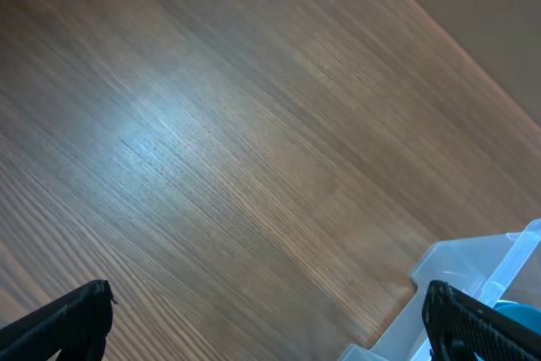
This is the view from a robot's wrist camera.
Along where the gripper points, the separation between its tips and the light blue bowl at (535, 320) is 162 mm.
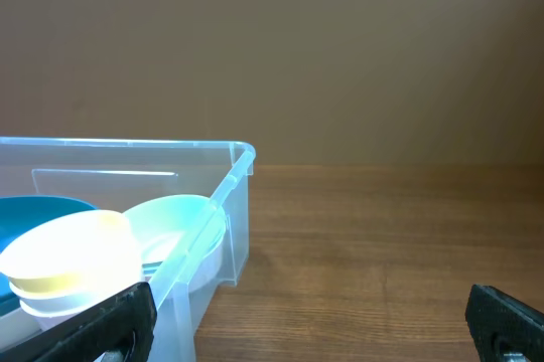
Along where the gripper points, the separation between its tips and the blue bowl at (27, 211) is 258 mm.
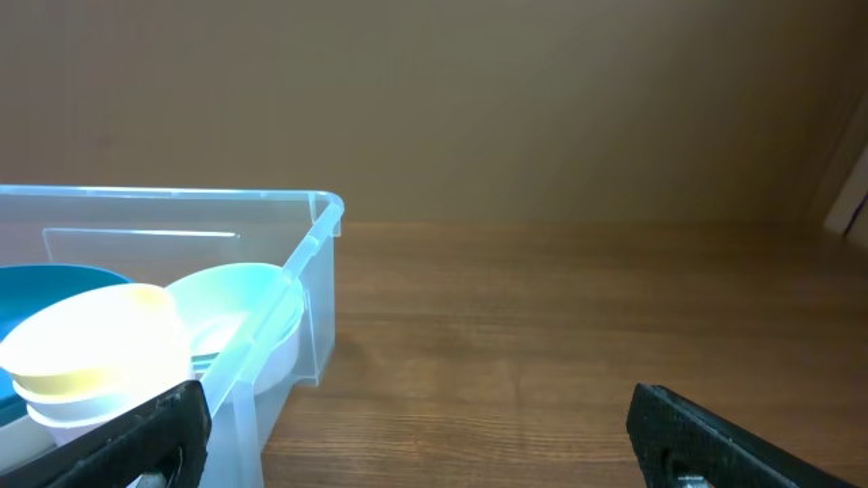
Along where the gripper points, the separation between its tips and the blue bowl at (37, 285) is 257 mm.
